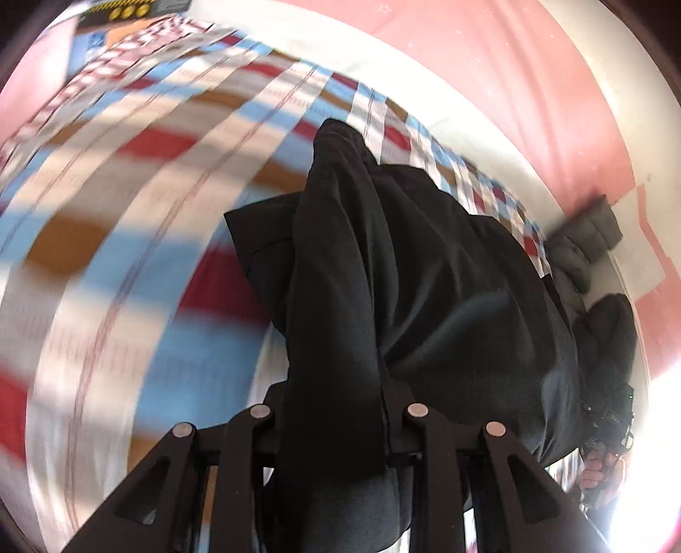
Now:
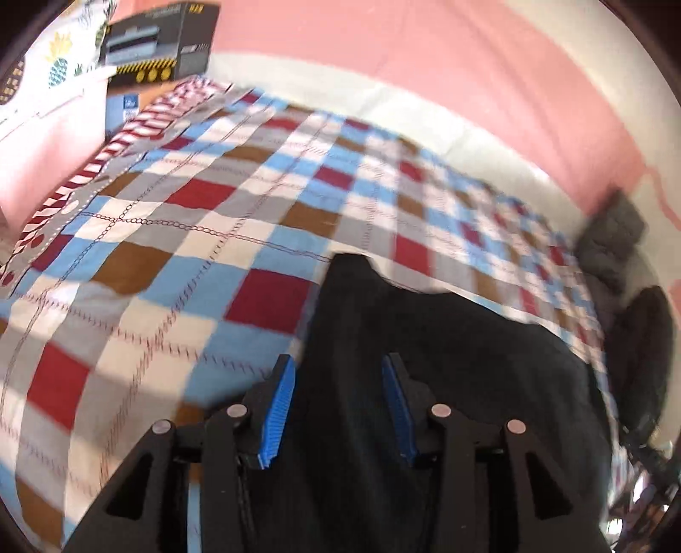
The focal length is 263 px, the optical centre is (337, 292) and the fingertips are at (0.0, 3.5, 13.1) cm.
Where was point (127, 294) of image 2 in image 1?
[62, 280]
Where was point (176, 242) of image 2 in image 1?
[122, 206]
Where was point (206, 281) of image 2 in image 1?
[155, 258]
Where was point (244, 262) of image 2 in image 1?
[202, 232]
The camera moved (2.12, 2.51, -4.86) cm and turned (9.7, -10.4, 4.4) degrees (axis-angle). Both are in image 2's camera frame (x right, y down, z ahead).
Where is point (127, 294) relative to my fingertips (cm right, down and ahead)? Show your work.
Same point in image 1: (62, 280)
Lens distortion: noticeable, but triangulation still works here
With the camera's turn undone = (62, 280) rotated by (-9.7, 10.4, -4.4) degrees = (146, 340)
Parallax in y = 340 - 294 = 46 px
Pixels from centre = 340 - 292 = 48 px
Depth = (focal length × move down - pixels from centre × move ahead) / parallax = (263 × 2.51 - 48 × (-4.86)) / 46 = (660.13 - (-233.28)) / 46 = 893.41 / 46 = 19.4 cm
Right of the camera ≈ -20.4 cm
Down from the camera ≈ 0.2 cm
Offset = (right, down, depth) - fingertips = (-20.4, 0.2, 19.4) - (0.0, 3.5, 13.1) = (-20.4, -3.3, 6.3) cm
Is that point where the fingertips would close? no
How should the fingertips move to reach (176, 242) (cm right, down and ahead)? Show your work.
Same point in image 1: (122, 206)
Lens distortion: too large to triangulate
Depth by eye ≈ 24.5 cm
Right of the camera ≈ -17.5 cm
Down from the camera ≈ -5.5 cm
Offset = (right, down, depth) - fingertips = (-17.5, -5.5, 24.5) - (0.0, 3.5, 13.1) = (-17.5, -9.0, 11.4) cm
Is that point where the fingertips would close? no
